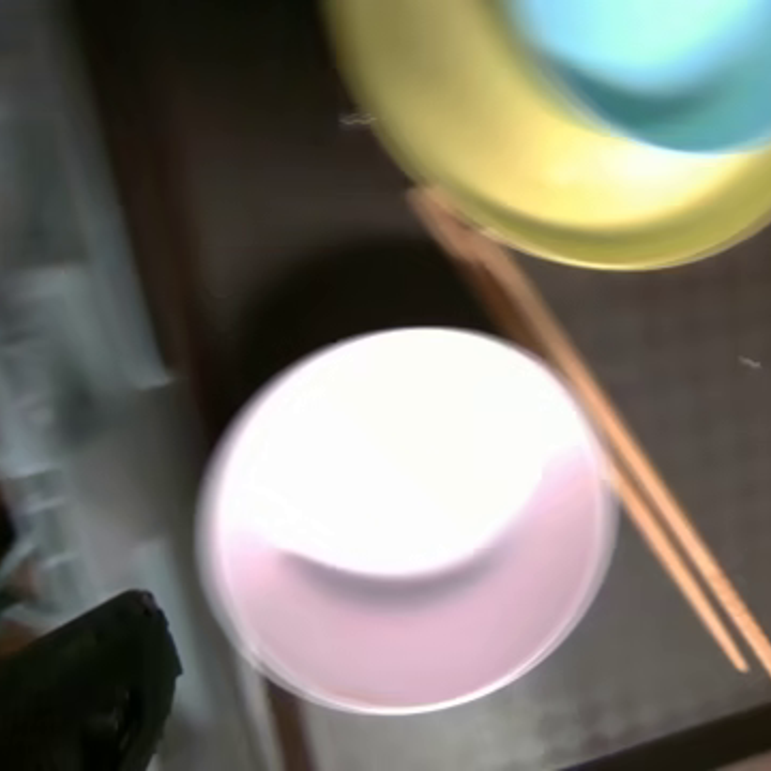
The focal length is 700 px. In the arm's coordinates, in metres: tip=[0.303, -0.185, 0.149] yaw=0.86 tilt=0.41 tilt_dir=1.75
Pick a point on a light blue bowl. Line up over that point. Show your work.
Light blue bowl: at (703, 76)
Where the gripper would land: (360, 421)
Gap right in the picture ≈ 0.120 m
Gap up in the picture ≈ 0.122 m
Picture right, in the arm's axes = (cos(yaw), sin(yaw)) = (cos(0.86), sin(0.86)) = (0.652, 0.758)
Picture up, in the arm's axes = (-sin(yaw), cos(yaw)) = (-0.758, 0.652)
Move = gap right × picture right + gap up × picture up = 0.120 × (0.652, 0.758) + 0.122 × (-0.758, 0.652) = (-0.014, 0.171) m
Goal = tip + move = (0.303, -0.185) + (-0.014, 0.171) = (0.289, -0.014) m
Distance to move = √((-0.014)² + 0.171²) = 0.172 m
Lined up before moving (within 0.02 m)? 0.172 ≥ 0.02, so no
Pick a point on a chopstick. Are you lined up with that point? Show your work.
Chopstick: at (519, 309)
Where the gripper would land: (360, 421)
Gap right in the picture ≈ 0.057 m
Gap up in the picture ≈ 0.038 m
Picture right, in the arm's axes = (cos(yaw), sin(yaw)) = (cos(0.86), sin(0.86)) = (0.652, 0.758)
Picture up, in the arm's axes = (-sin(yaw), cos(yaw)) = (-0.758, 0.652)
Move = gap right × picture right + gap up × picture up = 0.057 × (0.652, 0.758) + 0.038 × (-0.758, 0.652) = (0.008, 0.068) m
Goal = tip + move = (0.303, -0.185) + (0.008, 0.068) = (0.311, -0.117) m
Distance to move = √(0.008² + 0.068²) = 0.068 m
Lined up (within 0.02 m)? 0.068 ≥ 0.02, so no
